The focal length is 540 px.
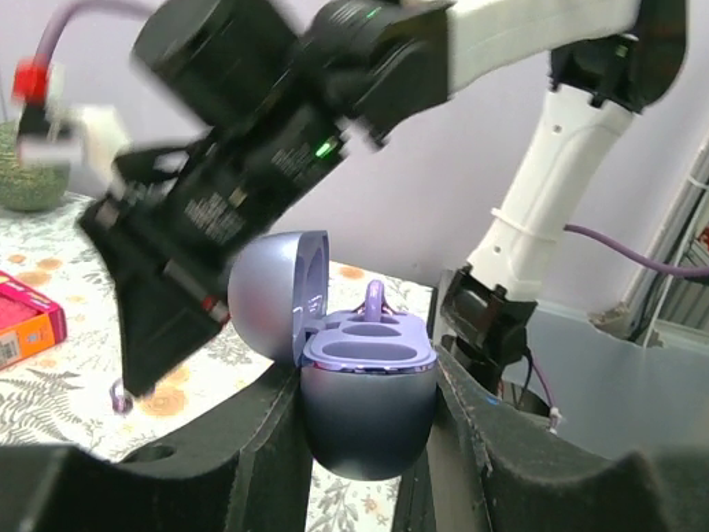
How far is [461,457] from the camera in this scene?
8.1cm

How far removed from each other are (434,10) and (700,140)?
584 millimetres

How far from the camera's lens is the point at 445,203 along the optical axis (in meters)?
0.817

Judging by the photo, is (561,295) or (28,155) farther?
(561,295)

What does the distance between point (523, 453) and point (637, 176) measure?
0.783m

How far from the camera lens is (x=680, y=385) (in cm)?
70.3

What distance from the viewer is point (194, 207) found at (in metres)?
0.302

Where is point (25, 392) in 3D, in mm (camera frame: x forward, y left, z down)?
(490, 298, 115)

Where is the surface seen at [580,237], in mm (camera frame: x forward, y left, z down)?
(796, -340, -42)

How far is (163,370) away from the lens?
0.344m

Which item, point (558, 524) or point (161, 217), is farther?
point (161, 217)

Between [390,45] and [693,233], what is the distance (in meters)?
0.631

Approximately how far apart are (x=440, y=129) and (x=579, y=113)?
0.340 meters

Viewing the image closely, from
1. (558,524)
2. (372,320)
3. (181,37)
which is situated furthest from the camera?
(181,37)

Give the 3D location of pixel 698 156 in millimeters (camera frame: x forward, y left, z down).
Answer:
(704, -462, -147)

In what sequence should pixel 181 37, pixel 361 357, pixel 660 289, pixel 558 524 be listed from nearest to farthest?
pixel 558 524 → pixel 361 357 → pixel 181 37 → pixel 660 289

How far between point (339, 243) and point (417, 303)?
180mm

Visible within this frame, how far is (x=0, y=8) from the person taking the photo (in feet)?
2.697

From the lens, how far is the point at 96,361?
0.544 m

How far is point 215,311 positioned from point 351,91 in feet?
0.484

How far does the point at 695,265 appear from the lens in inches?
40.74

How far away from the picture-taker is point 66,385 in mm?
506

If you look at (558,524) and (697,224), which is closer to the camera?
(558,524)
